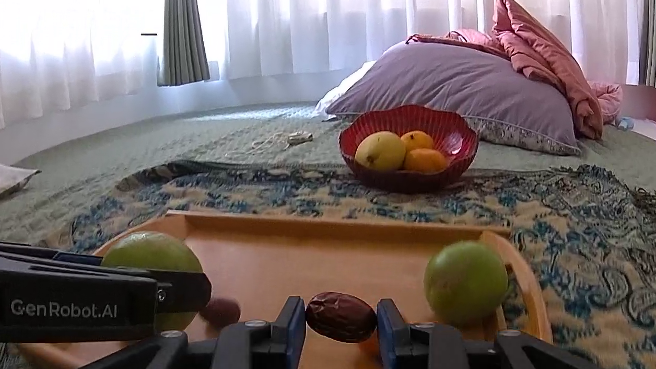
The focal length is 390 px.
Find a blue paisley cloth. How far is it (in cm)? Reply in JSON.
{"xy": [646, 299], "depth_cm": 25.0}
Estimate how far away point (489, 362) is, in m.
0.086
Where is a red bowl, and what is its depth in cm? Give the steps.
Position in the image: (457, 141)
Edge pixels: (340, 148), (477, 148)
Size in the image = 477 - 340 = 137 px
True size ≈ 21.5 cm
Distance from the camera = focal length * true size / size in the image = 390 * 21.5 / 137 = 61.2 cm
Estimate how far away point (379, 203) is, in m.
0.498
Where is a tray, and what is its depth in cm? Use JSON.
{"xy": [257, 261], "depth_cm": 35.7}
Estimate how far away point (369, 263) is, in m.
0.346
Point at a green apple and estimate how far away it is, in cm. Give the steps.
Position in the image: (466, 278)
Edge pixels: (426, 299), (504, 266)
Size in the image = sqrt((504 - 426)^2 + (299 - 266)^2) = 85 px
True size ≈ 5.7 cm
Distance from the camera = focal length * true size / size in the image = 390 * 5.7 / 85 = 26.2 cm
